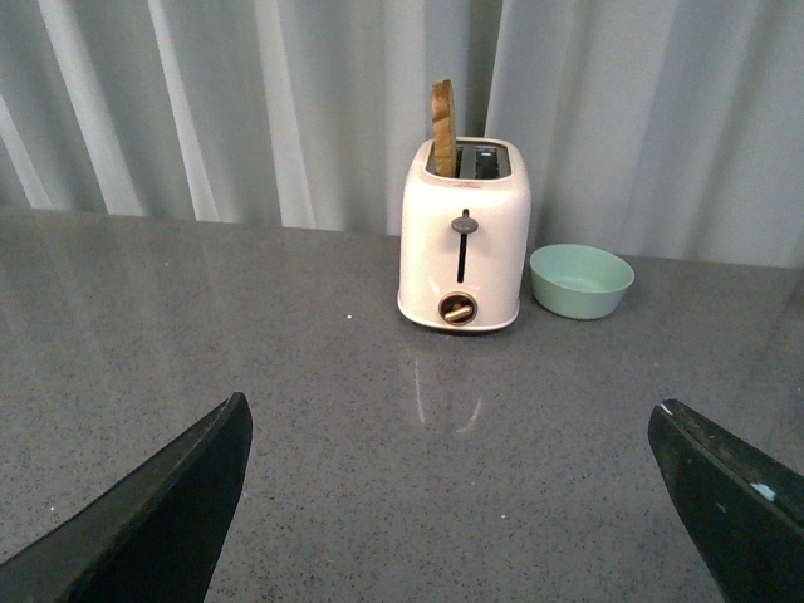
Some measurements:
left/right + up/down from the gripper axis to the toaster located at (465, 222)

right 49 mm / down 89 mm

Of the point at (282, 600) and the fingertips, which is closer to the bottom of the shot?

the point at (282, 600)

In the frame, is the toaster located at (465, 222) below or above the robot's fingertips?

above

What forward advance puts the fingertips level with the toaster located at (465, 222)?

roughly 351 mm

